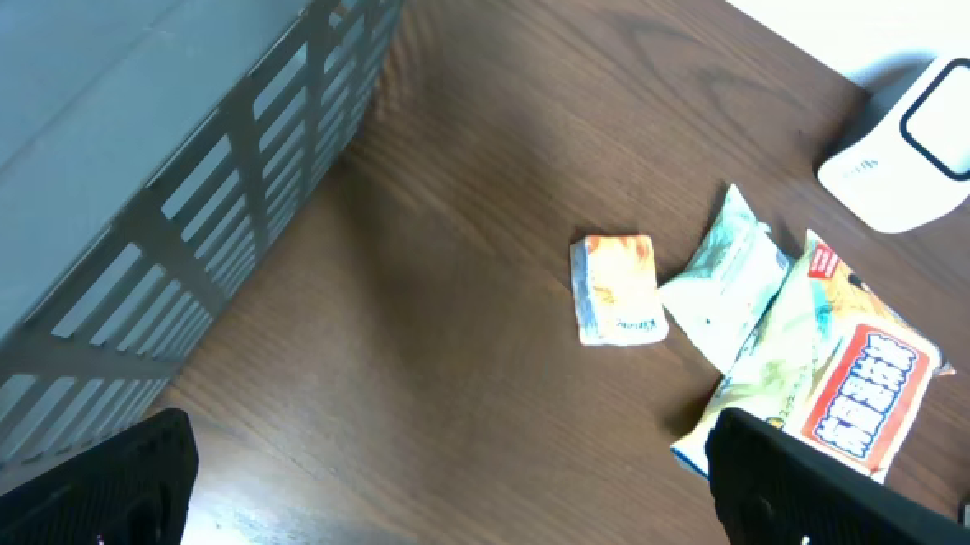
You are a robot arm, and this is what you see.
How much do the fingers need to go left or right to get in line with the yellow snack bag located at (835,366) in inches? Just the number. Positive means right.
+10.3

find the forward offset of the yellow snack bag located at (835,366) from the fingertips along the tool axis
Use inches. Just the number.
8.5

